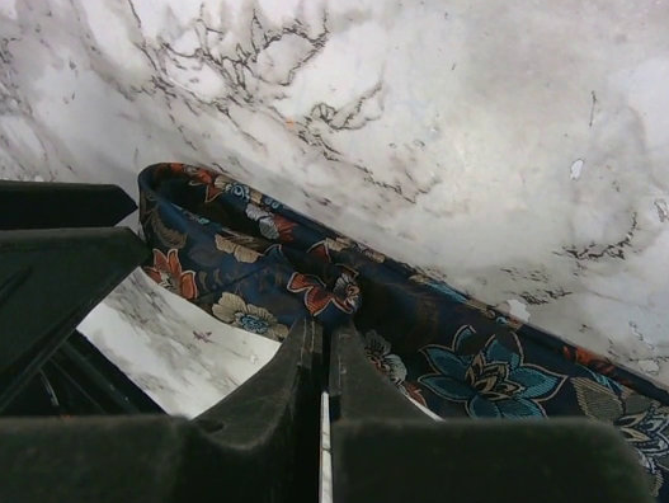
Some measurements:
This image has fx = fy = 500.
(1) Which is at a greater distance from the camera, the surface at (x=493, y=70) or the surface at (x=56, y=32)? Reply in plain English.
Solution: Comparing how far the surface at (x=493, y=70) and the surface at (x=56, y=32) are from the camera, the farther is the surface at (x=56, y=32).
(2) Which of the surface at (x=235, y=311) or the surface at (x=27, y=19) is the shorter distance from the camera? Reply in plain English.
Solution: Of the surface at (x=235, y=311) and the surface at (x=27, y=19), the lower depth value goes to the surface at (x=235, y=311).
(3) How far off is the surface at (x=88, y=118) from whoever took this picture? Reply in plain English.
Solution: Relative to the camera, the surface at (x=88, y=118) sits at a depth of 239 mm.
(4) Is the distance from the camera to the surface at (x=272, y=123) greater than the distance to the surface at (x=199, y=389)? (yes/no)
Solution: No.
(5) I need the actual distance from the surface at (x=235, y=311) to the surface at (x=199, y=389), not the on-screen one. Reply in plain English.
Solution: The actual distance between the surface at (x=235, y=311) and the surface at (x=199, y=389) is close to 124 mm.
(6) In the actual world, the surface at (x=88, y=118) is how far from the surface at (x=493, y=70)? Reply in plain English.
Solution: The vector from the surface at (x=88, y=118) to the surface at (x=493, y=70) has a length of 193 mm.
